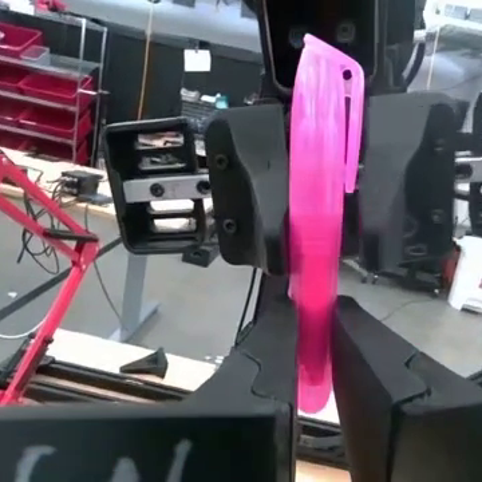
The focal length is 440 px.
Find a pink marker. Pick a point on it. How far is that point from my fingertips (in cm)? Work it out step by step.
Where the fingertips would meet: at (316, 320), depth ≈ 11.0 cm
Pink marker: at (324, 146), depth ≈ 8.9 cm
Forward = object depth − fingertip depth = 8.9 − 11.0 = -2.1 cm
Right of the fingertips ≈ 0.0 cm
Down from the fingertips ≈ -3.9 cm
Distance = √(forward² + right² + down²) = √((-2.1)² + 0.0² + (-3.9)²) = 4.4 cm
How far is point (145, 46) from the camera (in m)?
4.406
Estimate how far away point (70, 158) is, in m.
4.402
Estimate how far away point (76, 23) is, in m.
4.370
